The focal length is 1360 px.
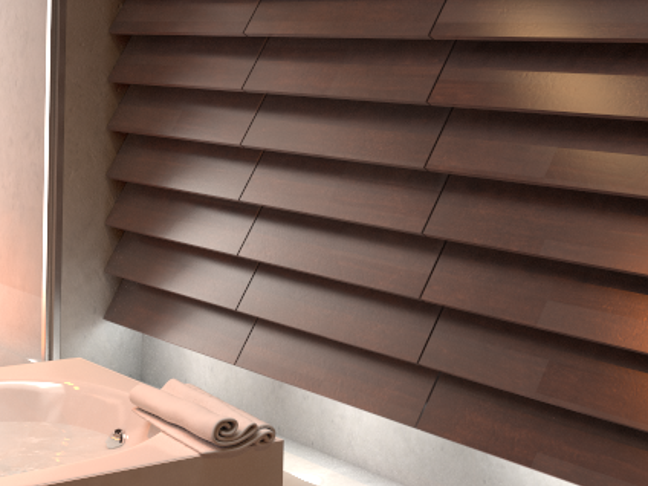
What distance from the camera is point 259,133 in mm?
4621

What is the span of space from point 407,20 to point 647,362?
4.14 feet

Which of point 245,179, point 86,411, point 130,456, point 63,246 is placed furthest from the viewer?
point 63,246

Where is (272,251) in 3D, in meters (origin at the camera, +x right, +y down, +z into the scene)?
(-0.17, 0.03, 4.58)

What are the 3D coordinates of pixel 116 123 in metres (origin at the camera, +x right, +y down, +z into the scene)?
(-0.80, -0.47, 5.42)

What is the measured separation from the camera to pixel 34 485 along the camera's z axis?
2.47m

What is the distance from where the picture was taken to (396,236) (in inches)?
163

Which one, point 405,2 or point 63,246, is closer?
point 405,2

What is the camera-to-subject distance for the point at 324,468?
4.51 metres

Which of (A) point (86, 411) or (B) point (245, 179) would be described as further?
(B) point (245, 179)

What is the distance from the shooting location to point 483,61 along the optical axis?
3752 mm

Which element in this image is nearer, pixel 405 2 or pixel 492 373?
pixel 492 373

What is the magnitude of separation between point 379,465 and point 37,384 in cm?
151

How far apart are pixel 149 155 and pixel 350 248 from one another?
1.32m

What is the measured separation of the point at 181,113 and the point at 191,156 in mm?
164

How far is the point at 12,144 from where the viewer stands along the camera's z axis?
5298 millimetres

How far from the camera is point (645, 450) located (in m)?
3.35

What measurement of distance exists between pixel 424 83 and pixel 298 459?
1.42 meters

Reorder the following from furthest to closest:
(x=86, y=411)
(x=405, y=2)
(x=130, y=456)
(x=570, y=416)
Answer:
(x=405, y=2), (x=570, y=416), (x=86, y=411), (x=130, y=456)

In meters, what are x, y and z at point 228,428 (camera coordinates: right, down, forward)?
(-0.18, 0.35, 2.67)

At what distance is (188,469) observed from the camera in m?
2.64

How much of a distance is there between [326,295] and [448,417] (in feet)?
2.32

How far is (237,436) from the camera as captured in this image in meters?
2.67
